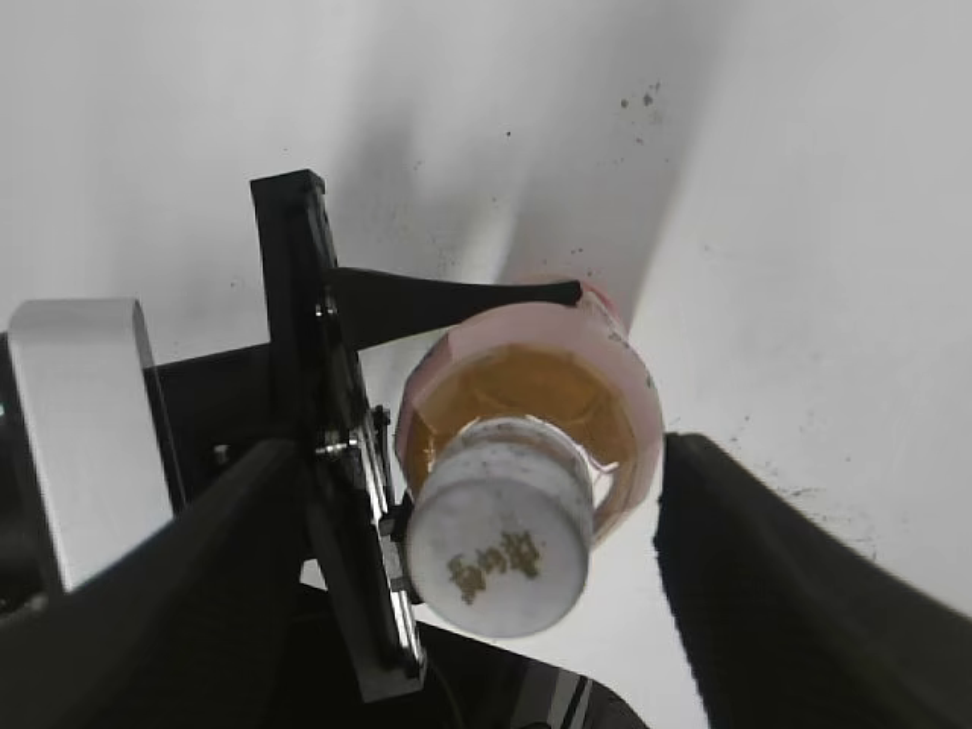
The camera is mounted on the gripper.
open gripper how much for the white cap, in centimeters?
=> about 2.9 centimetres
